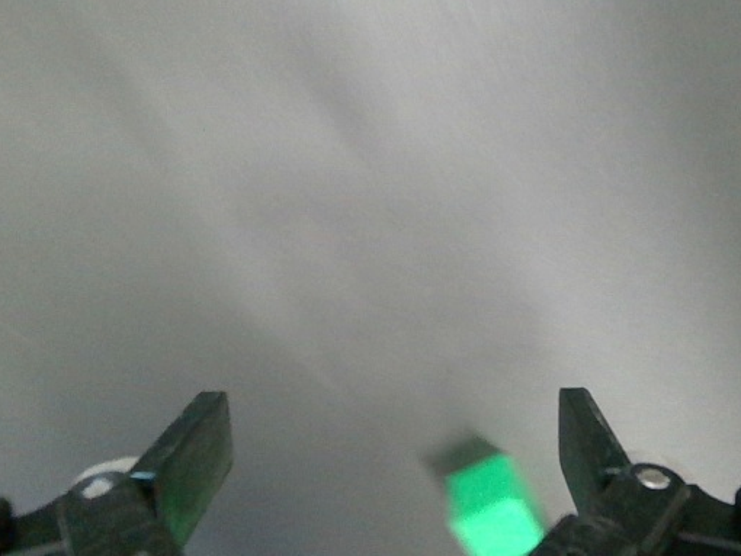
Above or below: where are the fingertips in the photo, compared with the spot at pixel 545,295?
below
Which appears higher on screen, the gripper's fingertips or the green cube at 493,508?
the gripper's fingertips
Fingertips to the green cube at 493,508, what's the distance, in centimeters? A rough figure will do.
16 cm
